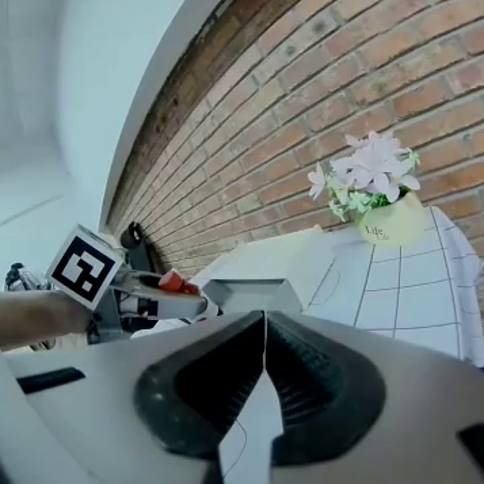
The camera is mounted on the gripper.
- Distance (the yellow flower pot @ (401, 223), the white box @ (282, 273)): 217 mm
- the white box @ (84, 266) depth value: 168 mm
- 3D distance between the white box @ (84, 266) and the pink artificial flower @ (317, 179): 363 mm
